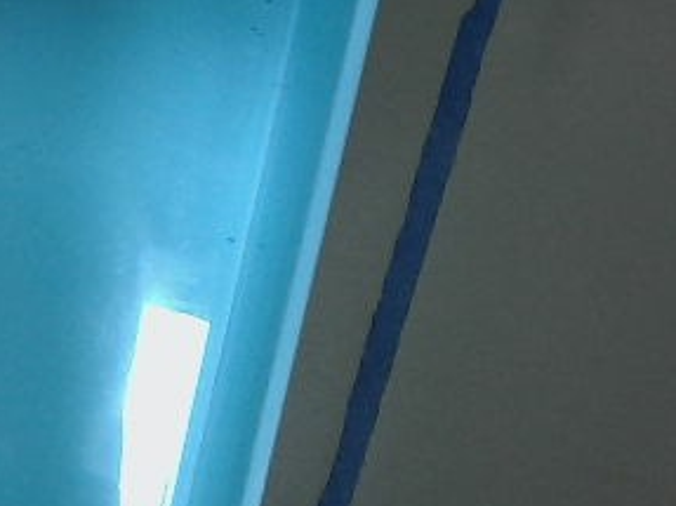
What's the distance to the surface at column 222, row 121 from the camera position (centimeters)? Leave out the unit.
33
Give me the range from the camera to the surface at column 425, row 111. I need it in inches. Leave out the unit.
13
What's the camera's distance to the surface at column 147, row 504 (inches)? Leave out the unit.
14
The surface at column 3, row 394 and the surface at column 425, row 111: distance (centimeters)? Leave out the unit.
16
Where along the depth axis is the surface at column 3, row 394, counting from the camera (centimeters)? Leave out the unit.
35
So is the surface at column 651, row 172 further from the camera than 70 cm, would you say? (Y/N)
N
